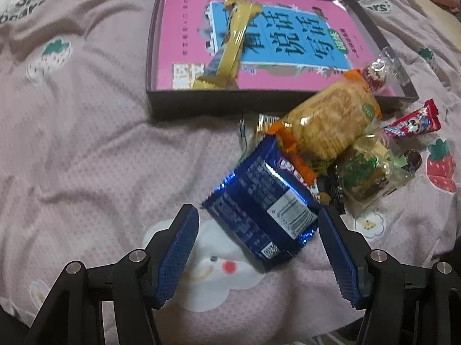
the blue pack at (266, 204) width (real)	6.6 centimetres.
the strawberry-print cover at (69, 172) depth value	13.1 centimetres.
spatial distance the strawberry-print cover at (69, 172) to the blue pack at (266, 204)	14.5 centimetres.
